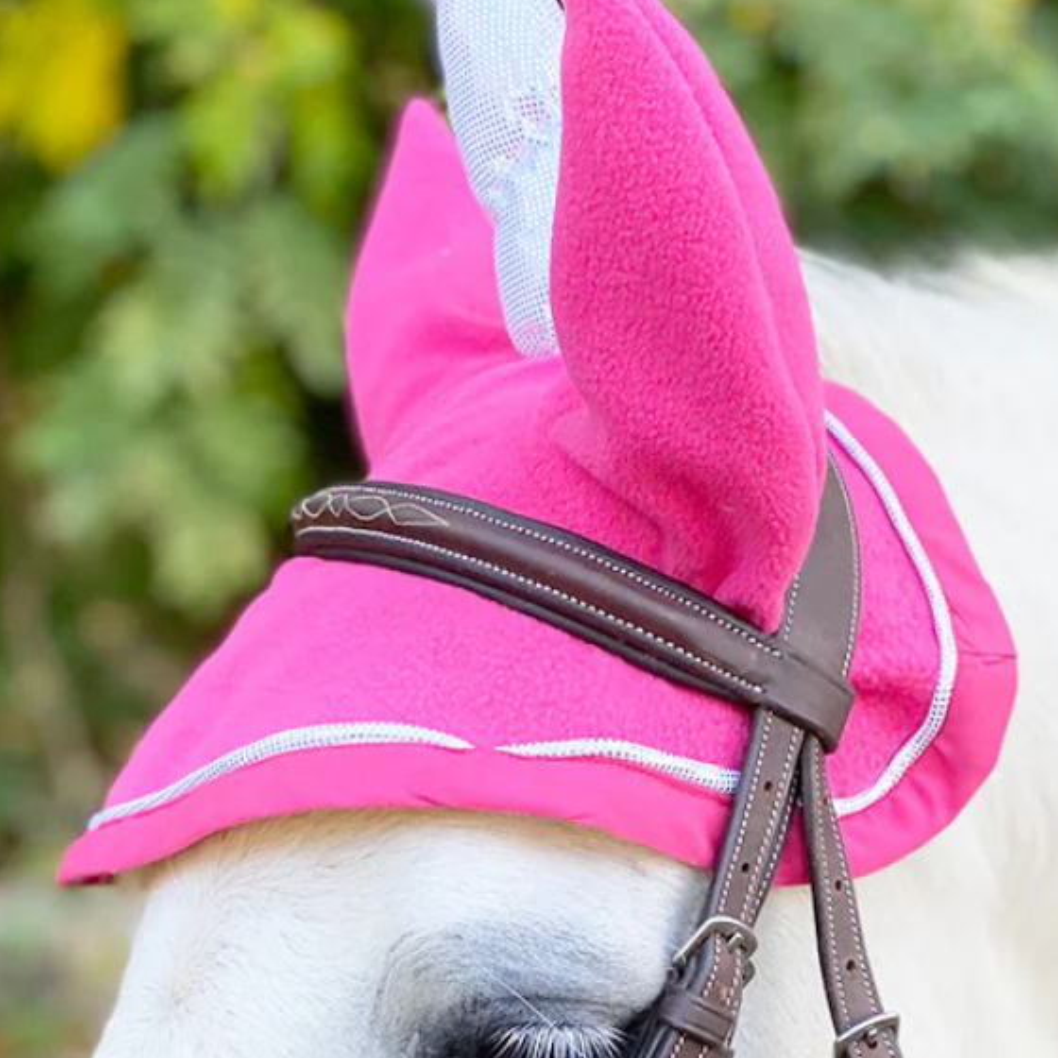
How far back from the lens is the pink ear cover, in cm? No need to be exact.
Answer:
77
